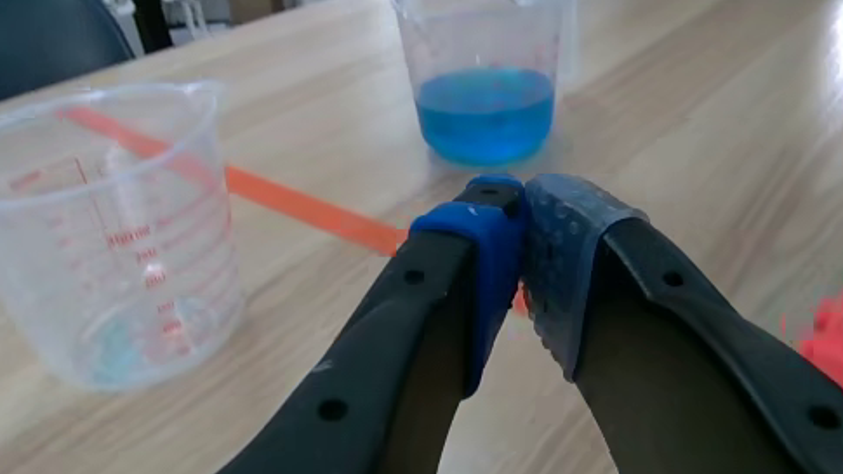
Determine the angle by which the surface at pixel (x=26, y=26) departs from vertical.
Around 33 deg
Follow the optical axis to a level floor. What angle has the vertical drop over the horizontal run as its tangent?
Around 32 deg
